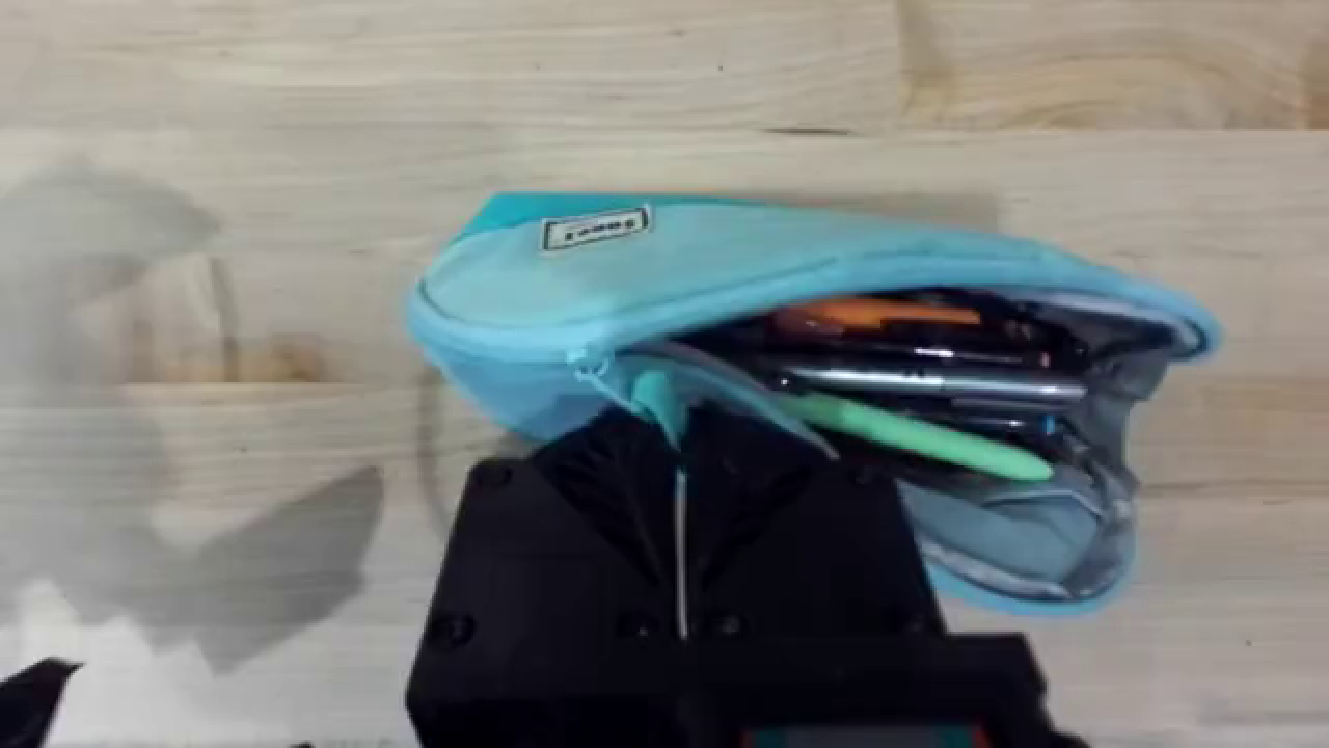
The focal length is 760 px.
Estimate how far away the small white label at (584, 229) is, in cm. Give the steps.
Real size: about 3.3 cm
Endpoints: (543, 235), (650, 221)
Apparent size = sqrt((650 - 543)^2 + (235 - 221)^2) = 108 px
Depth = focal length * real size / apparent size = 760 * 3.3 / 108 = 23.2 cm
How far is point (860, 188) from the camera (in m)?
0.275
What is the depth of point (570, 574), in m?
0.124
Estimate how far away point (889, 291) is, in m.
0.250
